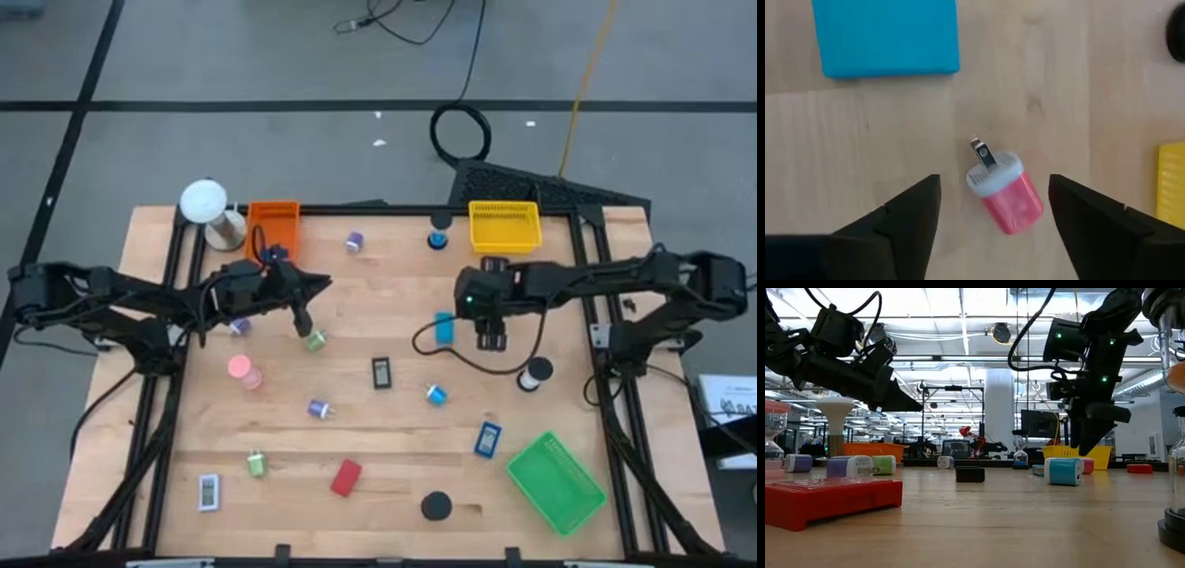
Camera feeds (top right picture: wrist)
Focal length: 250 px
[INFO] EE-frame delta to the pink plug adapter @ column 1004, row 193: right by 7 mm, down by 13 mm, forward by 15 mm
